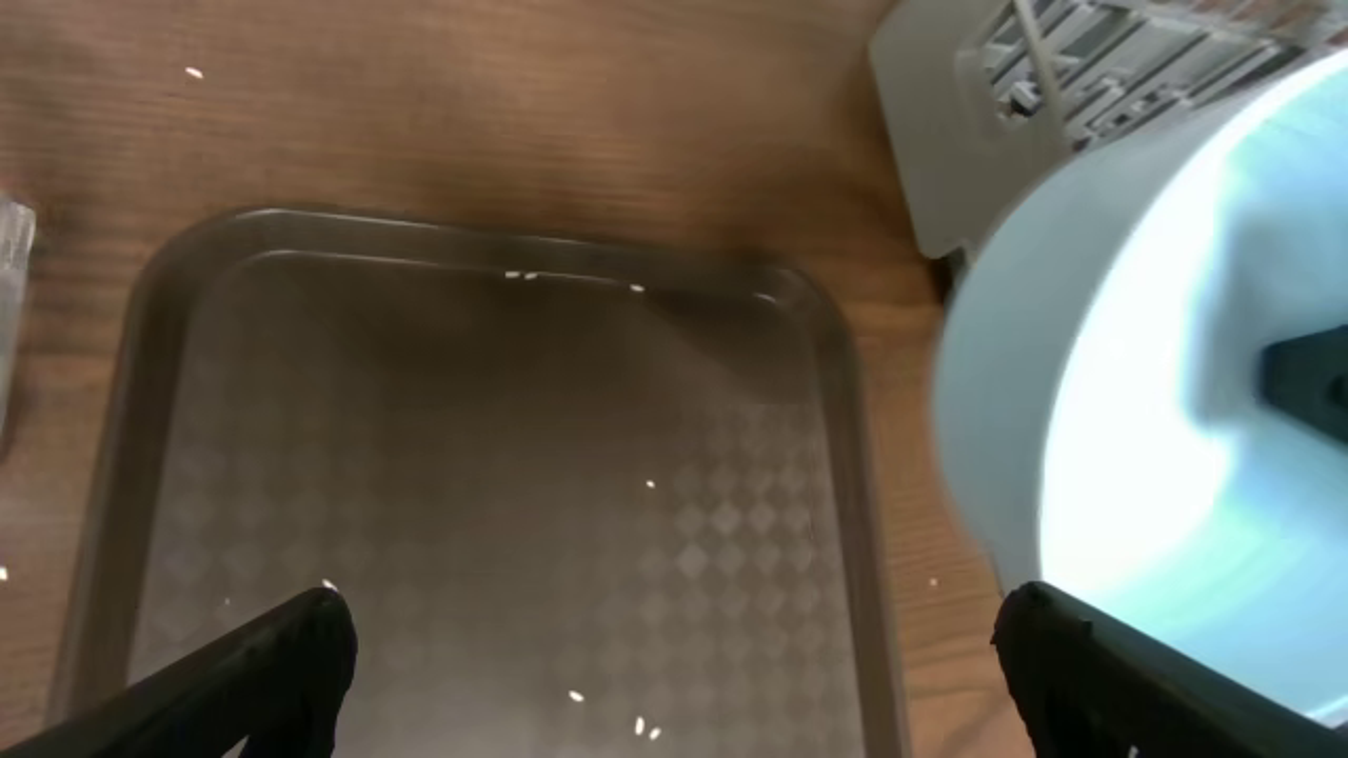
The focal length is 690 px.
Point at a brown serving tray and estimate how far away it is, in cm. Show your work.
Location: (517, 432)
Endpoints: (102, 456), (876, 547)
Apparent span = sqrt((876 - 102)**2 + (547 - 456)**2) = 779 px
True span ~ 31.2 cm
Distance from the camera = focal length * true span / apparent span = 690 * 31.2 / 779 = 27.6 cm
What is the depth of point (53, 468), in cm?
23.0
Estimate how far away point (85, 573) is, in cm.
22.4
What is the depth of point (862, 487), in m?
0.334
